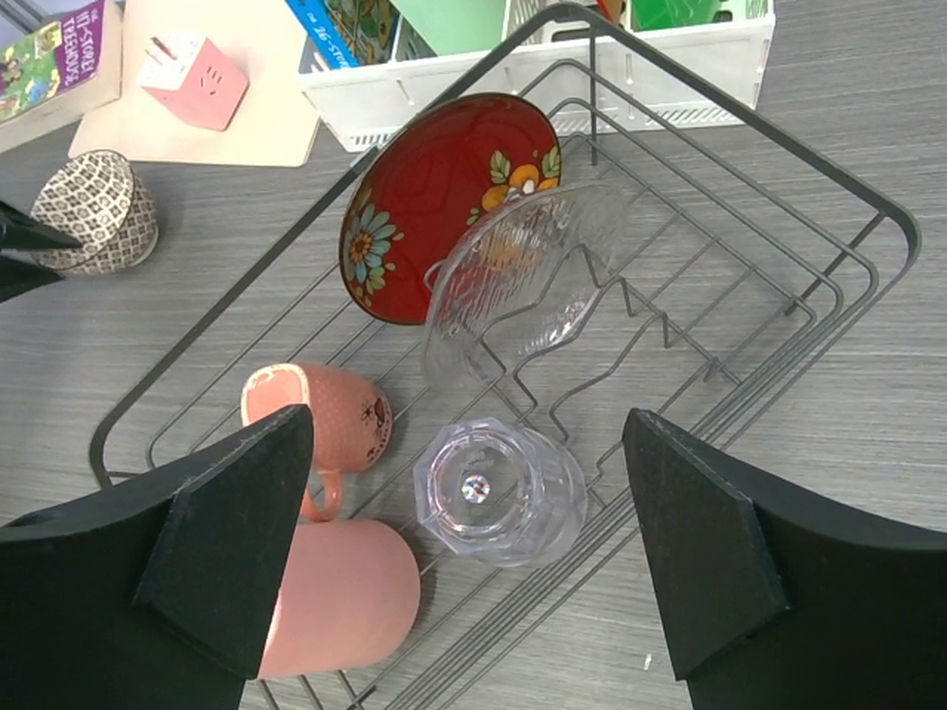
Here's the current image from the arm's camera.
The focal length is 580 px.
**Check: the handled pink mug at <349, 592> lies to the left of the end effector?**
Yes

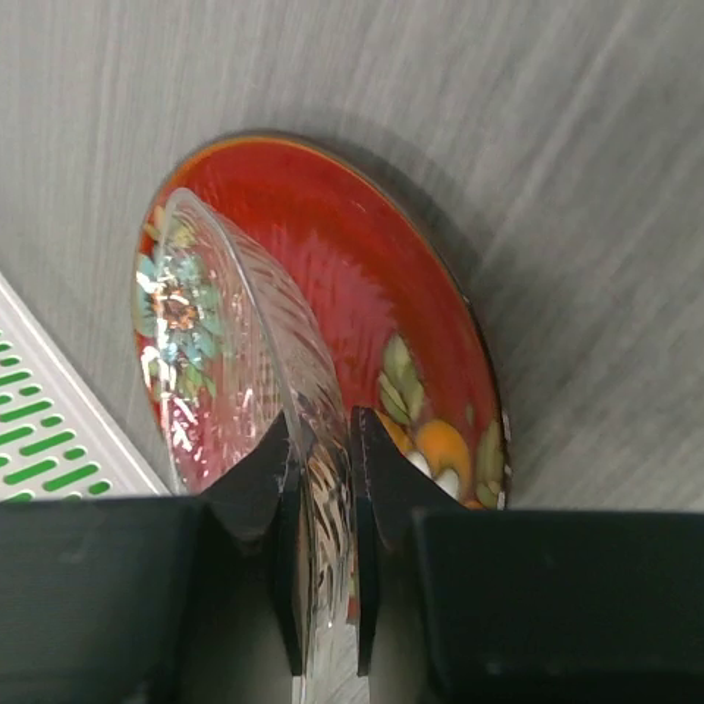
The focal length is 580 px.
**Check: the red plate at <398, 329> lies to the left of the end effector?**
No

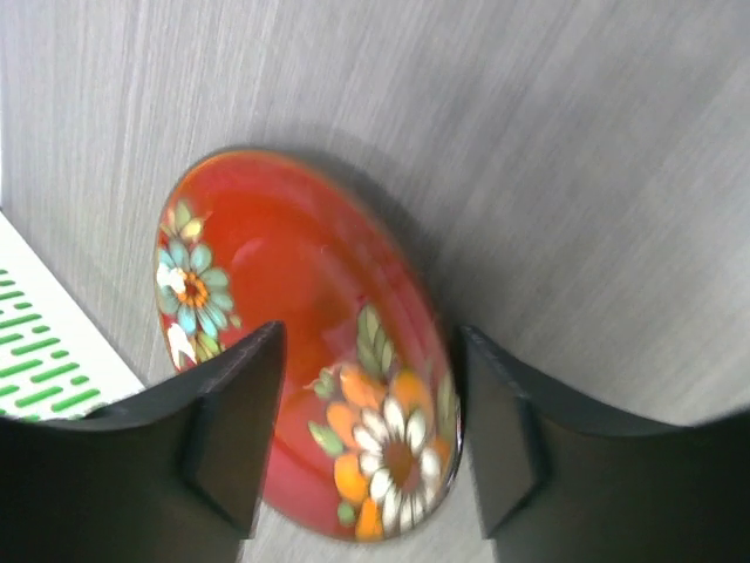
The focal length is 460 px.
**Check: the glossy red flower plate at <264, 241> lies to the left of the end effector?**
Yes

